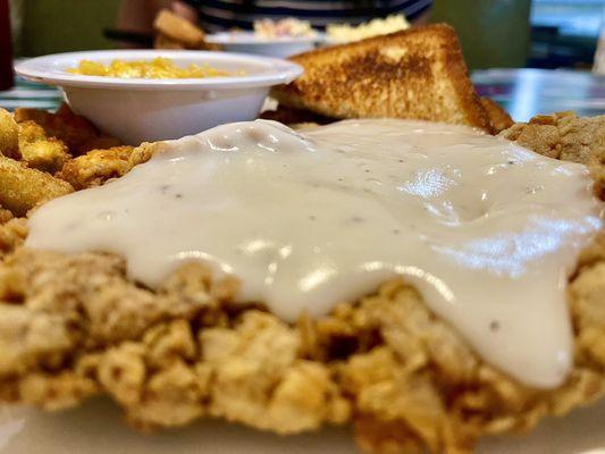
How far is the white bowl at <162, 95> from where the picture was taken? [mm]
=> 386 mm.
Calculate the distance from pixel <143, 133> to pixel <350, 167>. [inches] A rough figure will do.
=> 4 in.
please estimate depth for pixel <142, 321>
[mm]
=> 269 mm.
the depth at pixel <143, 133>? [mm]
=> 396 mm.
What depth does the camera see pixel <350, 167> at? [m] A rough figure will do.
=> 0.32 m.
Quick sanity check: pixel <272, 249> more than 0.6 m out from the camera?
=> No.
